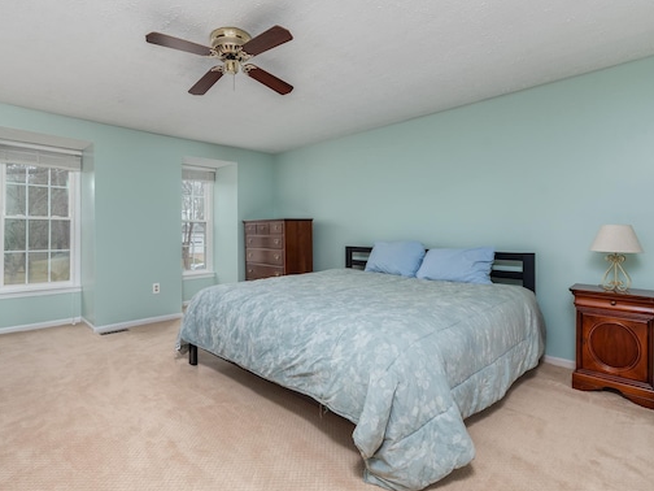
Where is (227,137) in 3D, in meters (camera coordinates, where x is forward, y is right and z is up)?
(4.72, -1.32, 1.44)

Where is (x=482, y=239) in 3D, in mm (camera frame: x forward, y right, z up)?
(3697, 1509, 64)

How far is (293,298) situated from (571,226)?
242 centimetres

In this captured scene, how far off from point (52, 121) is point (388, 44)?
3.53 meters

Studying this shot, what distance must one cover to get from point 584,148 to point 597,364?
168 centimetres

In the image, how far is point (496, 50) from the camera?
2590 millimetres

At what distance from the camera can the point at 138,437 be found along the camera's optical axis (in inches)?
79.7

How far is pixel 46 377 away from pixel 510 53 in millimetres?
4270

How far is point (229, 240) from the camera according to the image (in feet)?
18.1

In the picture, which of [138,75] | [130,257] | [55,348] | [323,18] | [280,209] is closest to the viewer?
[323,18]

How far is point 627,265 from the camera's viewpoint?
116 inches

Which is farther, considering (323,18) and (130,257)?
(130,257)

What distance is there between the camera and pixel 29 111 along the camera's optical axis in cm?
350

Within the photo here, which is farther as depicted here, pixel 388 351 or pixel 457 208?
pixel 457 208

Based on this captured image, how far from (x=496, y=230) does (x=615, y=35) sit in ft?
5.54

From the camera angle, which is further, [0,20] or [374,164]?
[374,164]

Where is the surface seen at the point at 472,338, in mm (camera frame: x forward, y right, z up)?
(2110, 805, -514)

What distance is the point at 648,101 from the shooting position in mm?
2829

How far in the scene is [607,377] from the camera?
8.79 ft

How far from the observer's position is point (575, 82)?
123 inches

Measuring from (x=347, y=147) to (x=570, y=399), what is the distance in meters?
3.50

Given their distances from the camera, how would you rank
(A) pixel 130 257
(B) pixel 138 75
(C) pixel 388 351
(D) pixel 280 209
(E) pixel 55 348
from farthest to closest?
(D) pixel 280 209
(A) pixel 130 257
(E) pixel 55 348
(B) pixel 138 75
(C) pixel 388 351

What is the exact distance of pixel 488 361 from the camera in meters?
2.25
